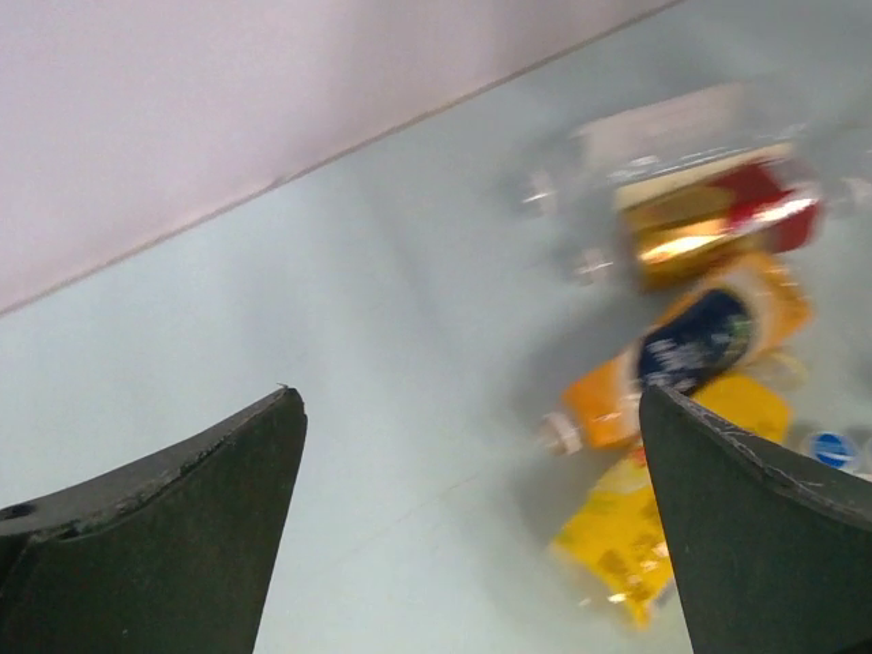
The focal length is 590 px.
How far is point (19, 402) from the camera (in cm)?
53.2
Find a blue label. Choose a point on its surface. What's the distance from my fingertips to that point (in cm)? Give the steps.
Where the fingertips would meet: at (465, 398), depth ≈ 14.9 cm
Blue label: at (698, 346), depth ≈ 38.4 cm
Forward = object depth - fingertip depth = 38.4 - 14.9 = 23.5 cm
Right of the fingertips ≈ 14.9 cm
Down from the fingertips ≈ -0.5 cm
Distance = √(forward² + right² + down²) = √(23.5² + 14.9² + (-0.5)²) = 27.8 cm
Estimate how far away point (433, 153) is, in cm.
61.9
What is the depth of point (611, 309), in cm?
47.4
